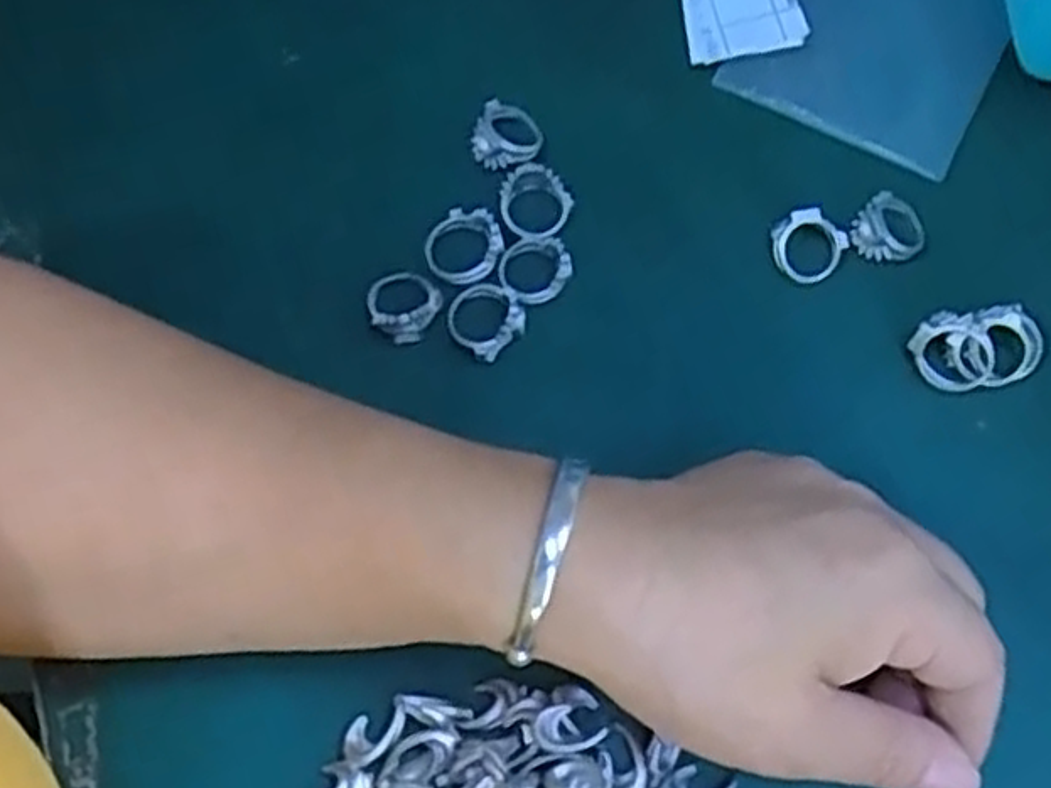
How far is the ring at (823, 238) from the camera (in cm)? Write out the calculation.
Edge pixels: (780, 221), (834, 274)
Physical size ≈ 2.3 cm
Apparent size = √((834 - 780)² + (274 - 221)²) = 76 px
Focal length ≈ 1100 px
Depth = focal length × physical size / apparent size = 1100 × 2.3 / 76 = 33.3 cm
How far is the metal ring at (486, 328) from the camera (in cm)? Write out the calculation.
Edge pixels: (455, 344), (510, 291)
Physical size ≈ 2.3 cm
Apparent size = √((510 - 455)² + (344 - 291)²) = 76 px
Depth = focal length × physical size / apparent size = 1100 × 2.3 / 76 = 33.3 cm
